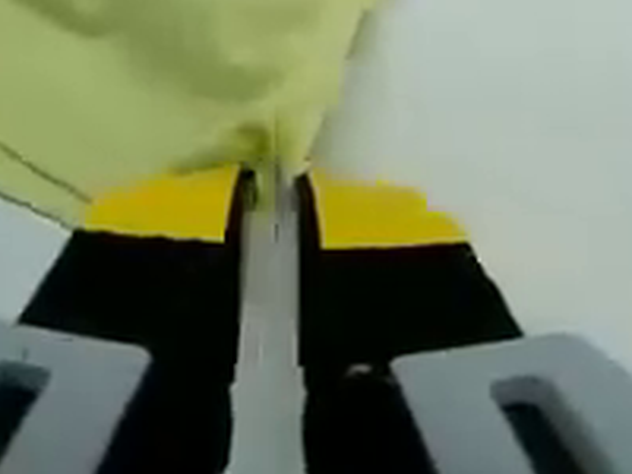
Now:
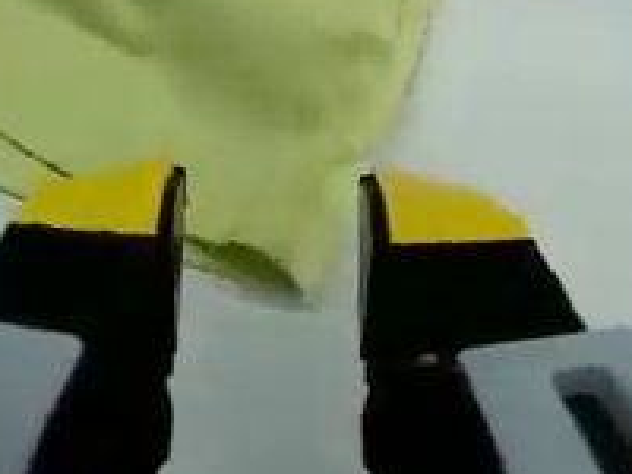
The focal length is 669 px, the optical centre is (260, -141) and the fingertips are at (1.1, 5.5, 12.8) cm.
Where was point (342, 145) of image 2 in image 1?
[286, 113]
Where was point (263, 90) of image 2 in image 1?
[209, 62]
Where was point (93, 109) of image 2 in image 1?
[48, 93]
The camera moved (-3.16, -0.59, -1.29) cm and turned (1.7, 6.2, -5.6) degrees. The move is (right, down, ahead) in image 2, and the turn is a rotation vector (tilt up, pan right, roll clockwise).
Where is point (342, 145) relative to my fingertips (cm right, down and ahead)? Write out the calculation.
Match in image 1: (286, 113)
Lens distortion: large, but it has little effect on this depth
Without the rotation = (286, 113) rotated by (-1.7, -6.2, 5.6) degrees = (187, 135)
Disparity in x = 187 − 342 = -155 px
Pixels from centre = 187 − 260 = -73 px
Depth = (focal length × move right − pixels from centre × move ahead) ÷ disparity = (669 × (-3.16) − (-73) × (-1.29)) ÷ (-155) = (-2114.04 − 94.17) ÷ (-155) = -2208.21 ÷ (-155) = 14.2 cm
Right of the camera ≈ 1.9 cm
Down from the camera ≈ 6.5 cm
Offset = (right, down, depth) − fingertips = (1.9, 6.5, 14.2) − (1.1, 5.5, 12.8) = (0.8, 1.0, 1.4) cm
If I closed now, would that point be between the fingertips? maybe
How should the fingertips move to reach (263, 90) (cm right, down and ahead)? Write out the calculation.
Match in image 1: (209, 62)
Lens distortion: small
Without the rotation = (209, 62) rotated by (-1.7, -6.2, 5.6) degrees = (113, 78)
Disparity in x = 113 − 263 = -150 px
Pixels from centre = 113 − 260 = -147 px
Depth = (focal length × move right − pixels from centre × move ahead) ÷ disparity = (669 × (-3.16) − (-147) × (-1.29)) ÷ (-150) = (-2114.04 − 189.63) ÷ (-150) = -2303.67 ÷ (-150) = 15.4 cm
Right of the camera ≈ 0.1 cm
Down from the camera ≈ 5.5 cm
Offset = (right, down, depth) − fingertips = (0.1, 5.5, 15.4) − (1.1, 5.5, 12.8) = (-1.0, 0.0, 2.6) cm
If I closed now, would that point be between the fingertips? no
